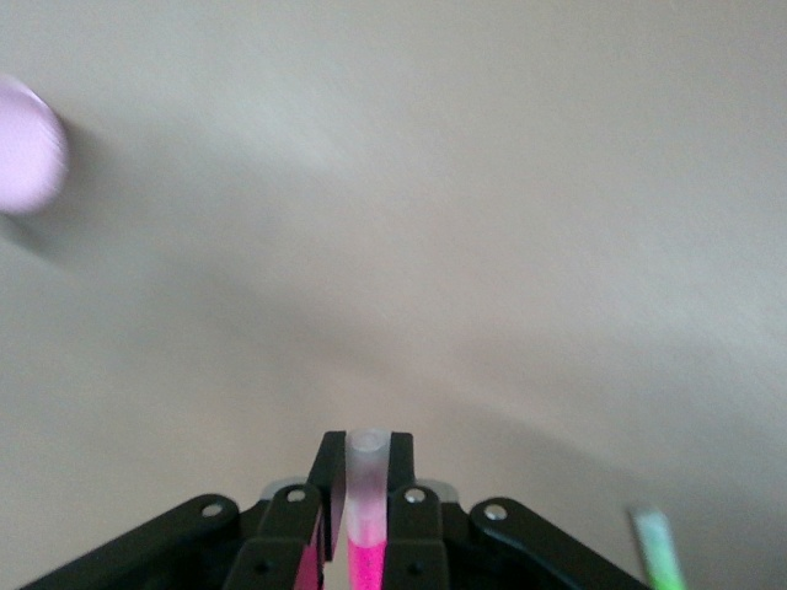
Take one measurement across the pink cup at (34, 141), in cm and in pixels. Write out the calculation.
Actual span ≈ 7.4 cm
Edge pixels: (34, 94), (34, 212)
Apparent span = 212 − 94 = 118 px
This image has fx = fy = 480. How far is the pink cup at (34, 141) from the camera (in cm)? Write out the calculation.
Distance = focal length × actual span ÷ apparent span = 480 × 7.4 ÷ 118 = 30.1 cm
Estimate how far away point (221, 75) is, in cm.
28.5
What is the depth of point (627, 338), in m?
0.27
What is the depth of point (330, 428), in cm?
30.2
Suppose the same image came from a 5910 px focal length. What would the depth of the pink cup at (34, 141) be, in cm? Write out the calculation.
Distance = focal length × actual span ÷ apparent span = 5910 × 7.4 ÷ 118 = 370.6 cm
